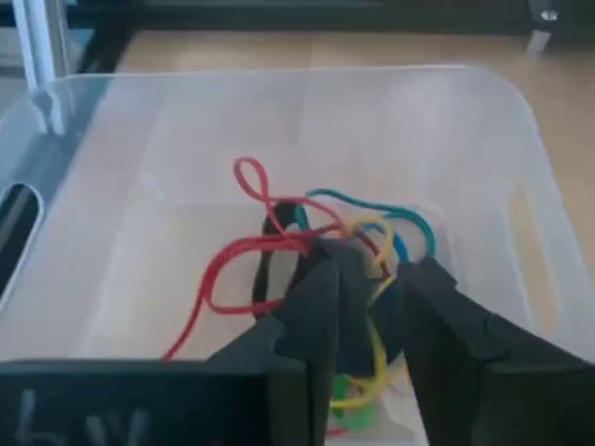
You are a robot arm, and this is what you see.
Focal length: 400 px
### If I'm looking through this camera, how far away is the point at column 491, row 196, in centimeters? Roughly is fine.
Close to 21 centimeters.

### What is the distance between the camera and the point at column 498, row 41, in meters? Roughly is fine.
That's 0.28 meters.

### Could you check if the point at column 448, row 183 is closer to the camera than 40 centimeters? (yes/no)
yes

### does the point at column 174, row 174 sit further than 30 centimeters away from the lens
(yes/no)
no

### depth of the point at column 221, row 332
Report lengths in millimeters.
188 millimeters.

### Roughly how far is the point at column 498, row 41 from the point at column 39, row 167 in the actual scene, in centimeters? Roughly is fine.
Straight line: 32 centimeters.

